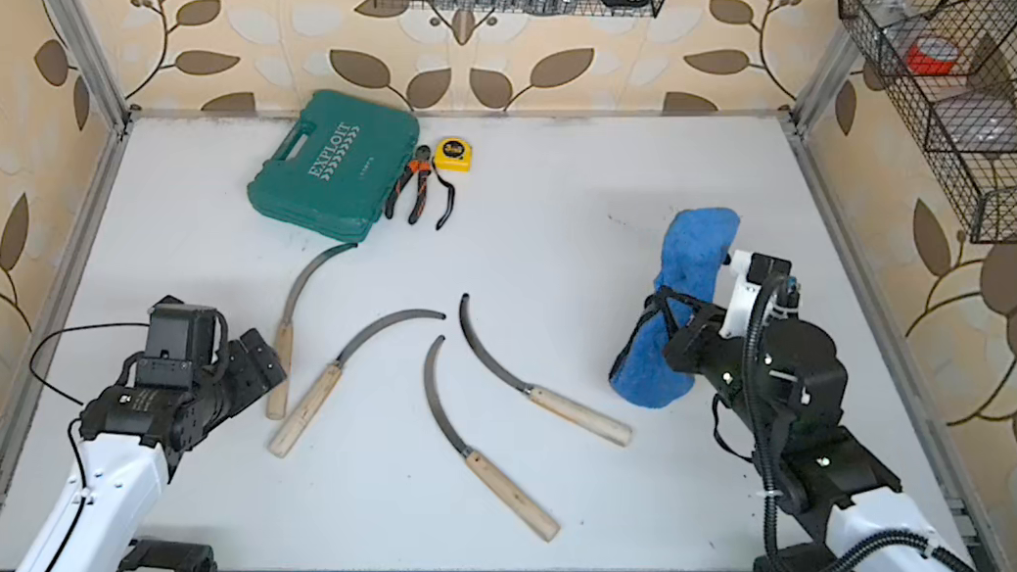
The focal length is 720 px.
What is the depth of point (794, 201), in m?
1.13
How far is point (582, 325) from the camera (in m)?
0.97
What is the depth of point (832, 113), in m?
1.21
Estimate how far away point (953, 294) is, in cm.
93.5
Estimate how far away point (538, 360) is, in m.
0.94
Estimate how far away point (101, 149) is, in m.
1.25
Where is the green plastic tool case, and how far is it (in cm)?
(335, 167), 109.1 cm
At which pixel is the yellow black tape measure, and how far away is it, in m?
(452, 154), 1.147 m
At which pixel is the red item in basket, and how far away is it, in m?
(933, 54), 0.822 m
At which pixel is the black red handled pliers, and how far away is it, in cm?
(423, 166), 114.4 cm
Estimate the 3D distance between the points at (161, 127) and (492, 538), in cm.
83.4
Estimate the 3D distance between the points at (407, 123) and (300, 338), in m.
0.39
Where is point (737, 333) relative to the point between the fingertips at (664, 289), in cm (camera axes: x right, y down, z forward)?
4.1, 3.1, -9.6
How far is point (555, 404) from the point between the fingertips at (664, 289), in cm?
20.6
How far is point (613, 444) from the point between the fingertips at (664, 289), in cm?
20.7
